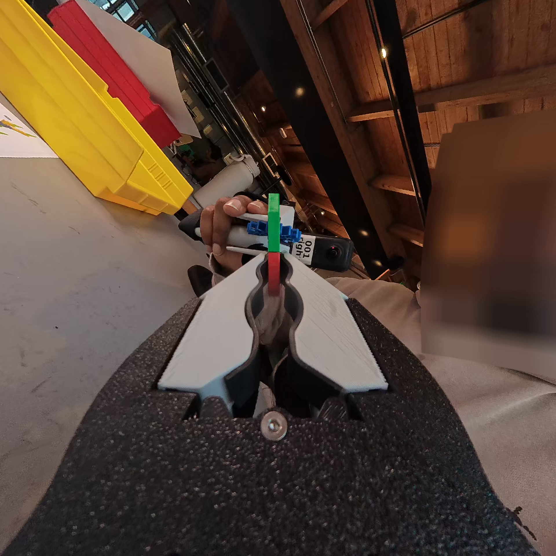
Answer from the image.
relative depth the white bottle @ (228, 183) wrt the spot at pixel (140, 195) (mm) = 398
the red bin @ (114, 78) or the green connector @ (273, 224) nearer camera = green connector
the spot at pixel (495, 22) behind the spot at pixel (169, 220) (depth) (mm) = 1267
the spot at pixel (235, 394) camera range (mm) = 69
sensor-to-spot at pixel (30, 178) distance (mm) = 248
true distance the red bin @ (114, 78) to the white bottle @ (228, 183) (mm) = 368
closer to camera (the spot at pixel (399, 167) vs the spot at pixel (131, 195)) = spot at pixel (131, 195)
